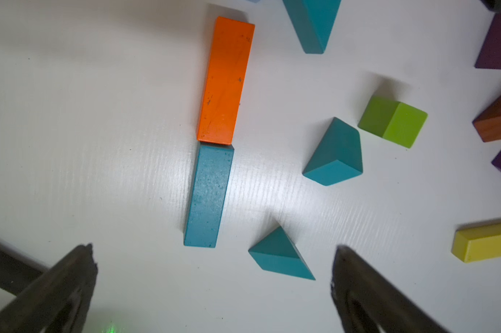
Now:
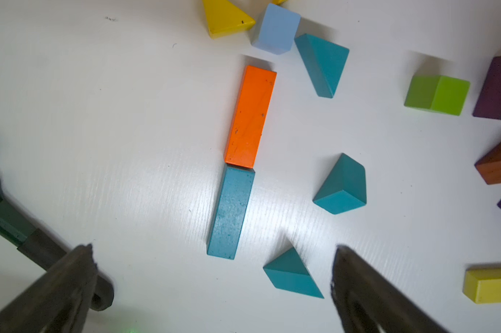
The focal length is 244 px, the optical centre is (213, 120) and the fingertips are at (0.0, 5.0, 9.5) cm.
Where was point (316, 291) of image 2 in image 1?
[308, 273]
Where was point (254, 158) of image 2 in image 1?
[232, 133]
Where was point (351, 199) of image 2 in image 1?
[346, 169]
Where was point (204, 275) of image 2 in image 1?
[182, 265]
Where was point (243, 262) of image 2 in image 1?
[225, 248]
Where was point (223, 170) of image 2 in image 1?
[197, 150]
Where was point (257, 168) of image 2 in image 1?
[236, 144]
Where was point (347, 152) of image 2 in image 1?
[339, 116]
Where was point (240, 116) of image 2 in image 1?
[212, 83]
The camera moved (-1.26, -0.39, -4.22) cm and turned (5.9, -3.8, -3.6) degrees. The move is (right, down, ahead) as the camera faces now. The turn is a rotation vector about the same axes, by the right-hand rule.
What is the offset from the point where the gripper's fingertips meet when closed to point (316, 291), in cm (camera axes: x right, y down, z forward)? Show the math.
Same point in image 1: (308, 273)
Lens distortion: small
With the camera's turn undone = (308, 273) rotated by (-5.9, 3.8, 3.6) degrees = (324, 323)
Disparity in y = 323 - 291 = 32 px
Pixels from centre = 323 - 120 = 203 px
Depth = (focal length * move down - pixels from centre * move ahead) / disparity = (244 * (-0.39) - 203 * (-4.22)) / 32 = (-95.16 - (-856.66)) / 32 = 761.5 / 32 = 23.8 cm
Right of the camera ≈ 10.1 cm
Down from the camera ≈ 15.6 cm
From the fingertips = (right, down, depth) - fingertips = (10.1, 15.6, 23.8) - (0.0, 5.0, 9.5) = (10.1, 10.6, 14.3) cm
If I closed now, would that point be between the fingertips? no
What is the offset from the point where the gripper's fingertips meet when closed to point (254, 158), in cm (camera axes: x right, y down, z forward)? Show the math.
Same point in image 1: (232, 133)
Lens distortion: small
With the camera's turn undone = (232, 133) rotated by (-5.9, 3.8, 3.6) degrees = (247, 160)
Disparity in x = 247 - 254 = -7 px, too small to triangulate
Estimated depth ≈ 23.6 cm
Right of the camera ≈ 4.0 cm
Down from the camera ≈ 3.5 cm
From the fingertips = (right, down, depth) - fingertips = (4.0, 3.5, 23.6) - (0.0, 5.0, 9.5) = (4.0, -1.5, 14.1) cm
If I closed now, would that point be between the fingertips? no
